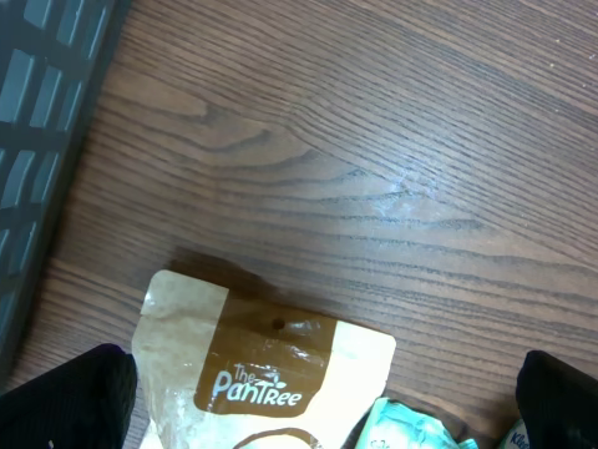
### Which way is the Pantree pouch at (263, 373) from the fingertips, left or right, and how far?
left 32 millimetres

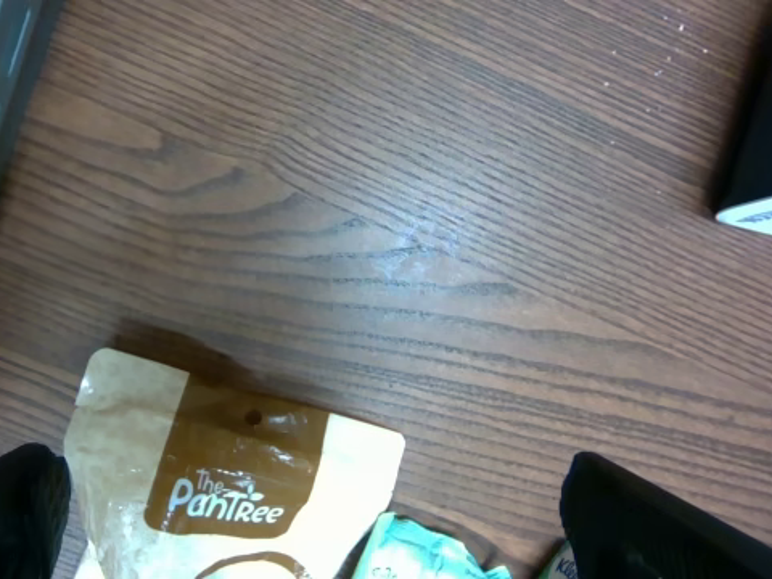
### Which way is the brown snack pouch from the fingertips, left or right, and how far?
left 32 millimetres

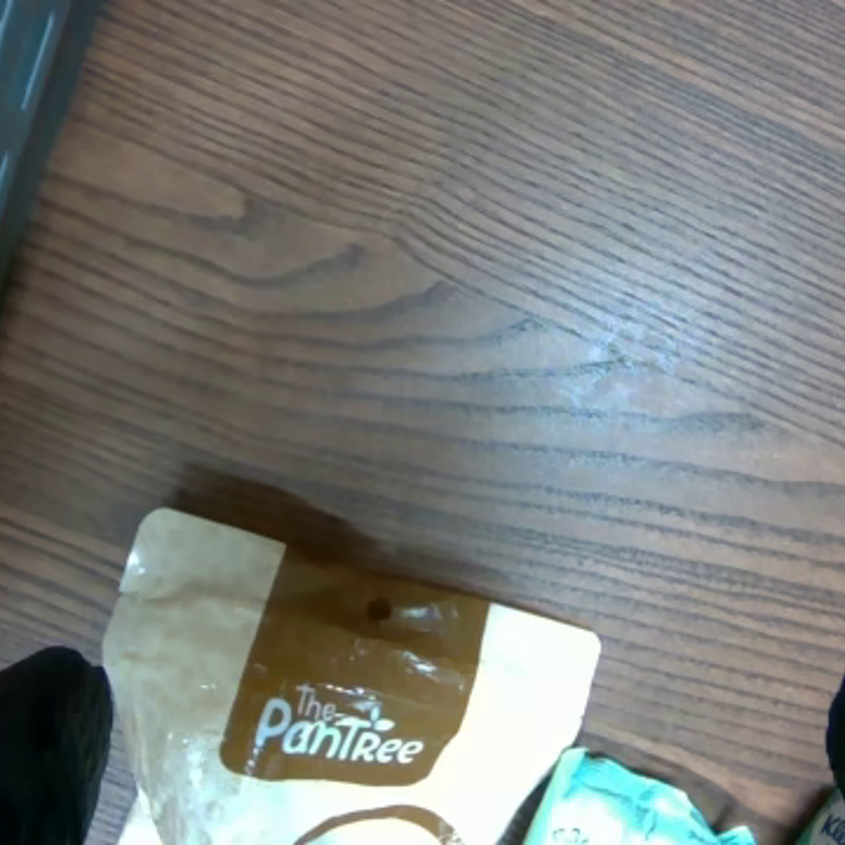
### Which way is the brown snack pouch from the fingertips, left or right, and how far?
left 32 millimetres

